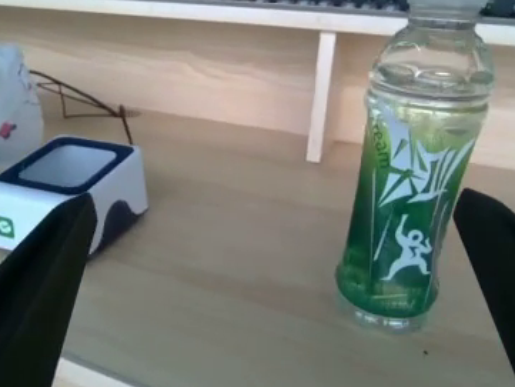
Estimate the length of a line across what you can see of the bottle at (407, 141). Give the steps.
Actual size ≈ 5.7 cm
Endpoints: (366, 135), (473, 152)
Apparent size = √((473 − 366)² + (152 − 135)²) = 108 px
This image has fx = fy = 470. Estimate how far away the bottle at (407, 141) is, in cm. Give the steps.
Depth = focal length × actual size ÷ apparent size = 470 × 5.7 ÷ 108 = 24.8 cm
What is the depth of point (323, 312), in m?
0.33
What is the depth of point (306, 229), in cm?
42.7
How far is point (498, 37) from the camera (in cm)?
46.3
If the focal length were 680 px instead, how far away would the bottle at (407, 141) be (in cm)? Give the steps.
Depth = focal length × actual size ÷ apparent size = 680 × 5.7 ÷ 108 = 35.9 cm
